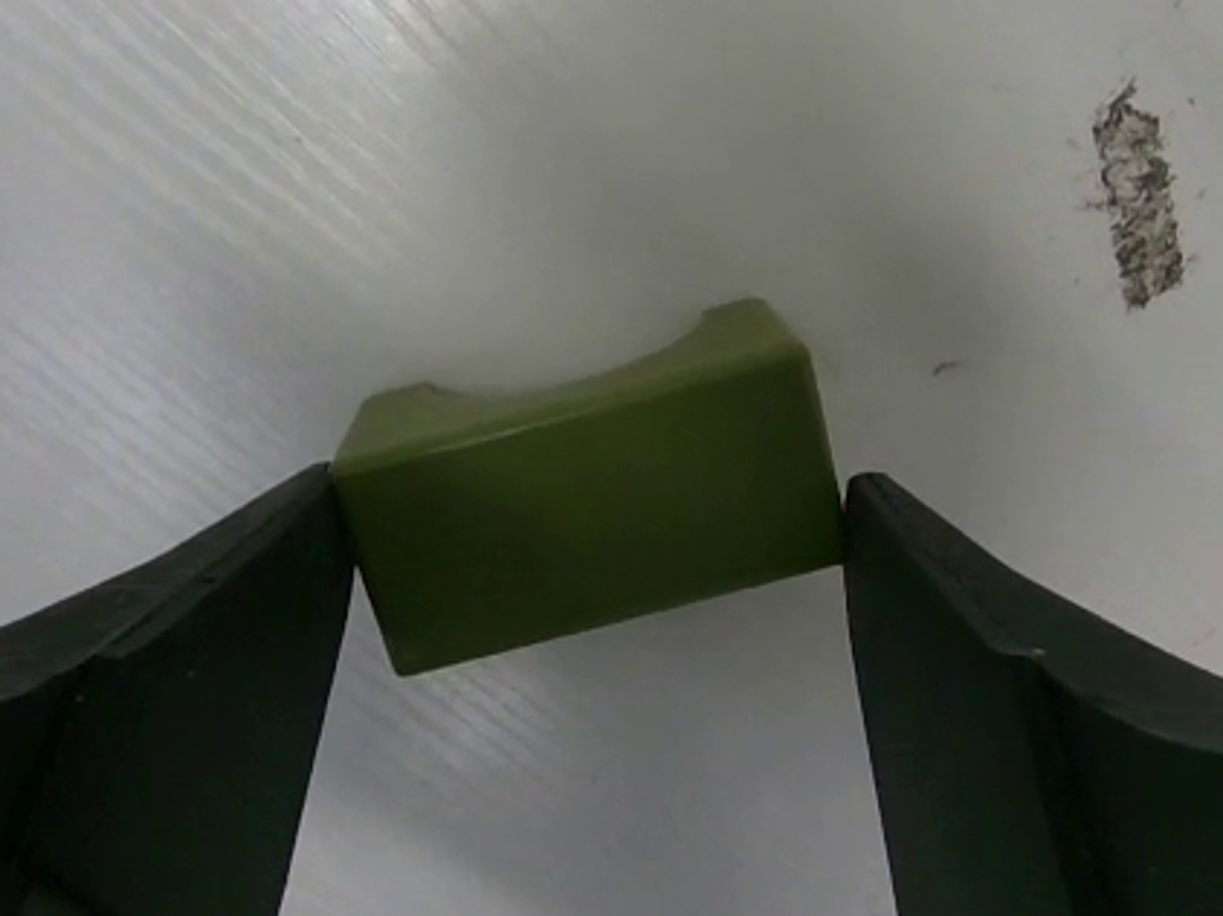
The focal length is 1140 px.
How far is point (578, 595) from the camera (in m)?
0.143
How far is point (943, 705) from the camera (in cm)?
9.8
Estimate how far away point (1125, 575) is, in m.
0.180
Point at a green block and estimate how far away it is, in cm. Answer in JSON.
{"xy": [656, 485], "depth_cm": 14.0}
